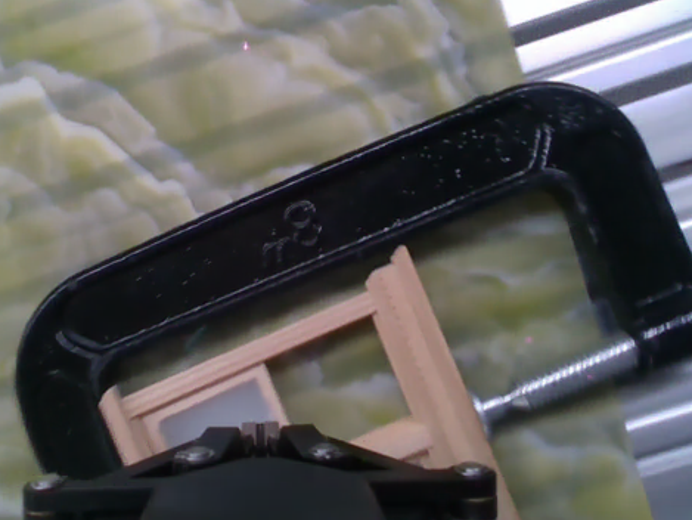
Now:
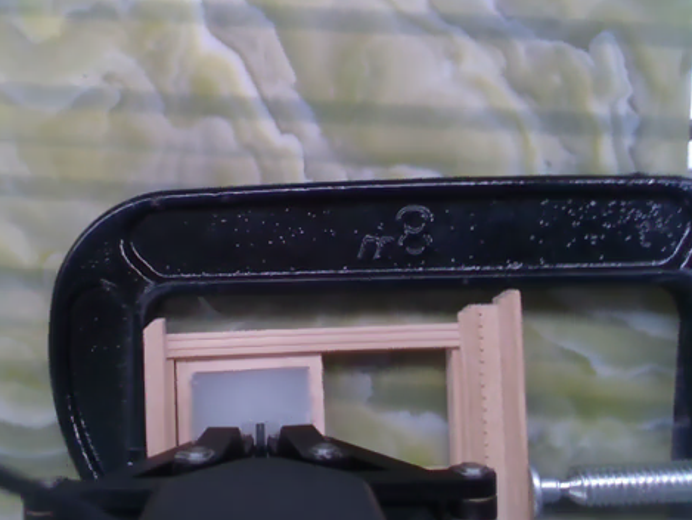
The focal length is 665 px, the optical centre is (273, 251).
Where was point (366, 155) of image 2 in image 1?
[240, 173]
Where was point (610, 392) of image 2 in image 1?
[526, 297]
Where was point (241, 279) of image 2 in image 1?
[170, 324]
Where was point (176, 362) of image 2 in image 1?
[141, 418]
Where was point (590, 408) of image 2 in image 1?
[515, 317]
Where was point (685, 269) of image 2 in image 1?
[546, 169]
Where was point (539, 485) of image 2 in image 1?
[481, 408]
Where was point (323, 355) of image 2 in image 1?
[266, 362]
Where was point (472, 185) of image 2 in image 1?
[336, 166]
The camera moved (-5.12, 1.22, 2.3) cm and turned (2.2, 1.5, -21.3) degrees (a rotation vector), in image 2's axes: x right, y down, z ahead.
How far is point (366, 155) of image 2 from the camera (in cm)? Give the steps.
In image 1: (240, 173)
Lens distortion: small
Without the rotation = (240, 173) rotated by (-2.2, -1.5, 21.3) degrees = (249, 188)
Disparity in x = 249 − 366 = -117 px
Pixels from centre = 249 − 273 = -24 px
Depth = (focal length × move right − pixels from centre × move ahead) ÷ disparity = (665 × (-5.12) − (-24) × 2.3) ÷ (-117) = (-3404.8 − (-55.2)) ÷ (-117) = -3349.6 ÷ (-117) = 28.6 cm
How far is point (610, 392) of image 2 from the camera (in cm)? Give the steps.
In image 1: (526, 297)
Lens distortion: small
Without the rotation = (526, 297) rotated by (-2.2, -1.5, 21.3) degrees = (470, 407)
Disparity in x = 470 − 610 = -140 px
Pixels from centre = 470 − 273 = 197 px
Depth = (focal length × move right − pixels from centre × move ahead) ÷ disparity = (665 × (-5.12) − 197 × 2.3) ÷ (-140) = (-3404.8 − 453.1) ÷ (-140) = -3857.9 ÷ (-140) = 27.6 cm
